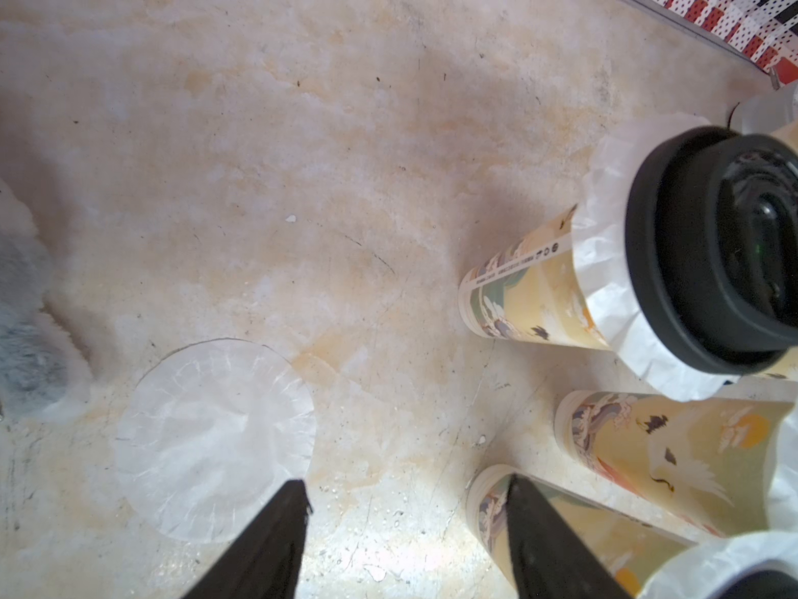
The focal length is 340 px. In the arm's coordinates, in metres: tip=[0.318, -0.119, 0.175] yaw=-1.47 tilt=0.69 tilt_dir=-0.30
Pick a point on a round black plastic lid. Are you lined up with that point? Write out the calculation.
Round black plastic lid: pixel (769, 590)
Where the gripper would land if lowered straight down: (335, 413)
Offset right in the image ≈ 0.124 m
Offset up in the image ≈ -0.037 m
Image right, in the arm's axes = (cos(yaw), sin(yaw)) = (cos(-1.47), sin(-1.47)) = (0.101, -0.995)
Image up, in the arm's axes = (-sin(yaw), cos(yaw)) = (0.995, 0.101)
Move = offset right * image right + offset up * image up = 0.124 * (0.101, -0.995) + (-0.037) * (0.995, 0.101) = (-0.024, -0.127) m
Goal = tip + move = (0.318, -0.119) + (-0.024, -0.127) = (0.294, -0.246) m
Distance to move = sqrt((-0.024)^2 + (-0.127)^2) = 0.129 m
Lined up (within 0.02 m)? 0.129 >= 0.02, so no
